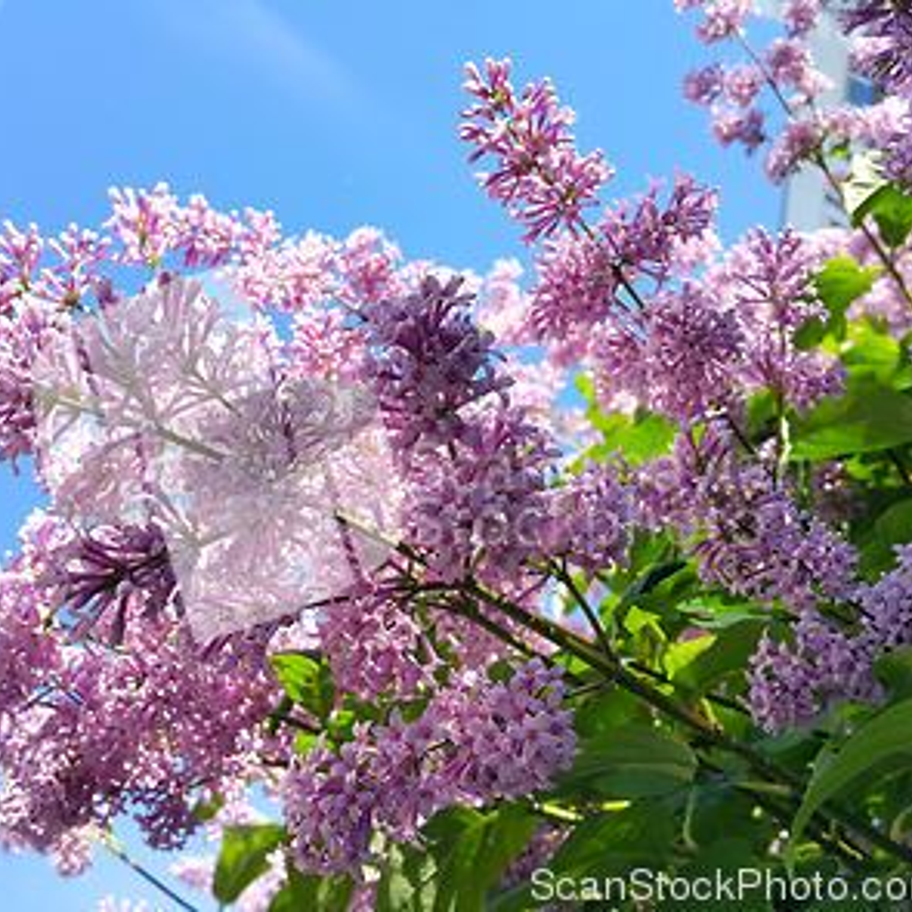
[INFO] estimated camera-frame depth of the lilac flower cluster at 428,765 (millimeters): 447
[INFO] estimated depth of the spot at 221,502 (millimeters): 413
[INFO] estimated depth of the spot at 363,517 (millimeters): 438
